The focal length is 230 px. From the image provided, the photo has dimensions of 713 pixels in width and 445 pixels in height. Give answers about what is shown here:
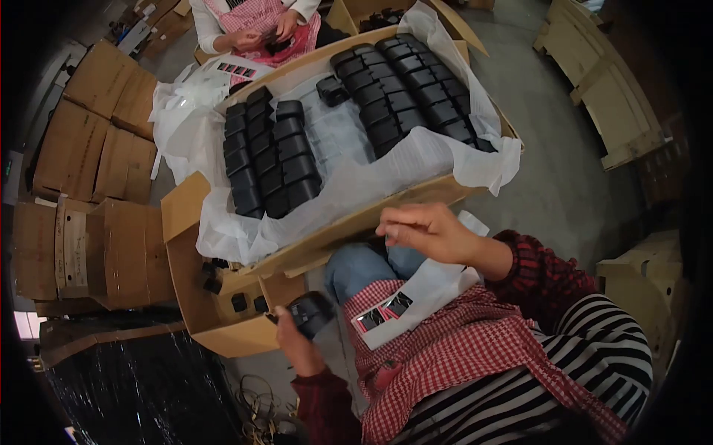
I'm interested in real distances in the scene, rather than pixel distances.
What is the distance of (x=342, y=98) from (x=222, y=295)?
1005 mm

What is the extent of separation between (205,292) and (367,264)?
887 mm

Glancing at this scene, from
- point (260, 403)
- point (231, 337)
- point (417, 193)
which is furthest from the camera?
point (260, 403)

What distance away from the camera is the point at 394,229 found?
0.286 metres

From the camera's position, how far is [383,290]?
1.460ft

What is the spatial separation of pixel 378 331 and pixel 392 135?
0.407 m

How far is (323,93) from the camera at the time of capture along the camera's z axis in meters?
0.508

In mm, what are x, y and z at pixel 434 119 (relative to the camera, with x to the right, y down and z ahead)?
(185, -239, 443)

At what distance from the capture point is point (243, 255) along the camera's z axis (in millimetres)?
449

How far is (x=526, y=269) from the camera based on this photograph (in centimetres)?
22.3

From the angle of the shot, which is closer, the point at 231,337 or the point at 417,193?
the point at 417,193

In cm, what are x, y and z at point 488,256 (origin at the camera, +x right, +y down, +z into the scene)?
(16.8, 3.6, 24.2)

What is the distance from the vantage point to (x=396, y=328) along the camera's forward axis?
0.421 meters

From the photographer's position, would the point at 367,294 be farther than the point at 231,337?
No

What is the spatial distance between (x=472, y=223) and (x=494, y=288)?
0.178m

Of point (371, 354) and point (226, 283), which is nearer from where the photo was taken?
point (371, 354)

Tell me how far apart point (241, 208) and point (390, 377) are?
1.495 ft

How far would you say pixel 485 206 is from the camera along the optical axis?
79.5 cm

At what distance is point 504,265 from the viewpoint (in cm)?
24.2

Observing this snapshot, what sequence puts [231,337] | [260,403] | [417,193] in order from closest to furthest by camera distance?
1. [417,193]
2. [231,337]
3. [260,403]

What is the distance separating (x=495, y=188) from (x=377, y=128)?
10.84 inches

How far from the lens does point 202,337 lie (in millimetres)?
735

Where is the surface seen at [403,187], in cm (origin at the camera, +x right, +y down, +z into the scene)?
(9.9, -7.4, 41.5)
